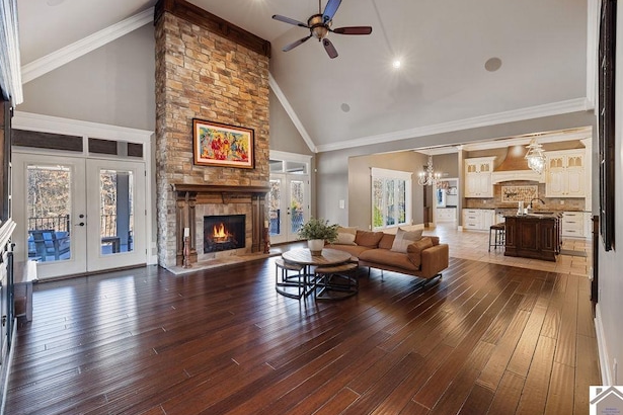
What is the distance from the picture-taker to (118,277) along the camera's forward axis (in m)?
5.02

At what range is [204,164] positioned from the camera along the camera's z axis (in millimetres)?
6078

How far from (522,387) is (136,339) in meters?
3.35

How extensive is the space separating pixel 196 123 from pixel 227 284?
131 inches

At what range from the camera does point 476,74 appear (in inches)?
212

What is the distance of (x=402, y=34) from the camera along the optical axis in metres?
5.31

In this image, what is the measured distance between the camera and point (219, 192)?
6.34 meters

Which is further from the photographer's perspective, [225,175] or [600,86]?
[225,175]

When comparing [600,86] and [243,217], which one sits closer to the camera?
[600,86]

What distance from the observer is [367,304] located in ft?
12.3

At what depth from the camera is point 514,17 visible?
4419mm

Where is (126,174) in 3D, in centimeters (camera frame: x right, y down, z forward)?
(-360, -64, 567)

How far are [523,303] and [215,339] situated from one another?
3822 millimetres

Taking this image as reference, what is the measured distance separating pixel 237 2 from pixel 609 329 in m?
6.93

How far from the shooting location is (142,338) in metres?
2.90

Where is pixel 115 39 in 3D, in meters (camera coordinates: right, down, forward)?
(-3.65, -3.13, 5.44)

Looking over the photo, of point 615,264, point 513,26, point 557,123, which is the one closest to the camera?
point 615,264

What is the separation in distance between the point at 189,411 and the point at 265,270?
3.59 meters

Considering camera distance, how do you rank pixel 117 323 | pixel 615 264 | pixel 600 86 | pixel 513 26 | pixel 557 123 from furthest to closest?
1. pixel 557 123
2. pixel 513 26
3. pixel 117 323
4. pixel 600 86
5. pixel 615 264

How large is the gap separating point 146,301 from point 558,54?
23.6 ft

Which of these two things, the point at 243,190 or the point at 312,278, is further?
the point at 243,190

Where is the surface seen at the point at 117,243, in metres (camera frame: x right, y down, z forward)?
(-3.70, 0.68, 5.56)

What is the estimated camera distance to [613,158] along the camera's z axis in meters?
1.83
